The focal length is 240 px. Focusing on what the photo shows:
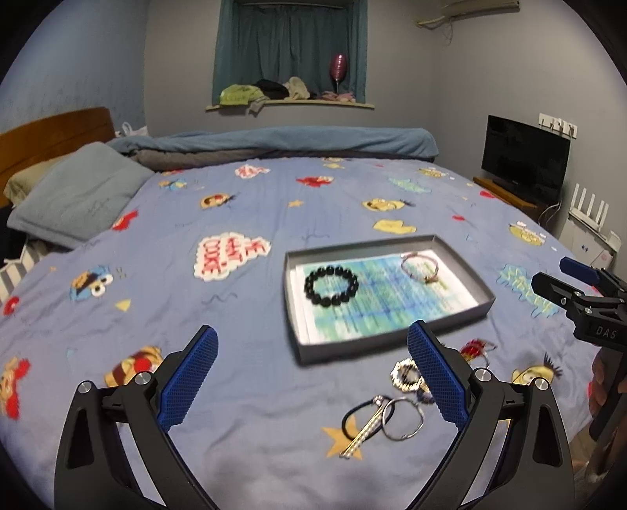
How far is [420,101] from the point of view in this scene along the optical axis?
2.003 meters

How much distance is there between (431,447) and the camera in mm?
163

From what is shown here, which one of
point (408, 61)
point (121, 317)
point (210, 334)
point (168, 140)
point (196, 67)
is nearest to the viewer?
point (210, 334)

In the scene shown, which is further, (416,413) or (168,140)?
(168,140)

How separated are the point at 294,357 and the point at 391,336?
117mm

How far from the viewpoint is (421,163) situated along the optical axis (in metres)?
1.138

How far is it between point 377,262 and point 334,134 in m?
0.975

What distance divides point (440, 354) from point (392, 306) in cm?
26.6

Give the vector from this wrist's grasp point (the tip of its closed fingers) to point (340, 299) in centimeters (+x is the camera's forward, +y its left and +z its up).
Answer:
(21.2, -3.9, -2.3)

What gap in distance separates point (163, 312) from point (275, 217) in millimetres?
352

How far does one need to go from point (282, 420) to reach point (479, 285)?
1.125 feet

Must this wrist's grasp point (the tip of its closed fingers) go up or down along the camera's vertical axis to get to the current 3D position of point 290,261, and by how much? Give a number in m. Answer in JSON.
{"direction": "up", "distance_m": 0.031}

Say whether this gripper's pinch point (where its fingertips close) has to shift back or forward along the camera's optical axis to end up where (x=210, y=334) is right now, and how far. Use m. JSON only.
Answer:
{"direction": "back", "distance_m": 0.032}

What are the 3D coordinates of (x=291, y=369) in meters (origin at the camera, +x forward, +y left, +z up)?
(0.257, 0.025, -0.126)

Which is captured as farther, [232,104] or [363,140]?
[232,104]

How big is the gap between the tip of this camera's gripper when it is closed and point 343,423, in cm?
14.8

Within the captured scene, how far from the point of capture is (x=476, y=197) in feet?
2.445

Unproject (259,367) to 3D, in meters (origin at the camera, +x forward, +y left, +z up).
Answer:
(0.257, 0.063, -0.125)

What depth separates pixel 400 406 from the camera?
20.9cm

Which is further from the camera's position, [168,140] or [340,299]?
[168,140]

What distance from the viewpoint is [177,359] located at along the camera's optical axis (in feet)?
0.249

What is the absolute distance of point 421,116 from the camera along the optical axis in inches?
83.05

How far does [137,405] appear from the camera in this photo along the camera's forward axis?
0.048 meters

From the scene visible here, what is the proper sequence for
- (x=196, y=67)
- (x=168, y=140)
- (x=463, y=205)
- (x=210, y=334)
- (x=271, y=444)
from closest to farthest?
(x=210, y=334), (x=271, y=444), (x=463, y=205), (x=168, y=140), (x=196, y=67)

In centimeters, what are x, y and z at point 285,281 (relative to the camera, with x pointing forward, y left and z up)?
(34.2, 4.0, -3.2)

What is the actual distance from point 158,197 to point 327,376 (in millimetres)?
793

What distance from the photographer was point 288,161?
3.435 ft
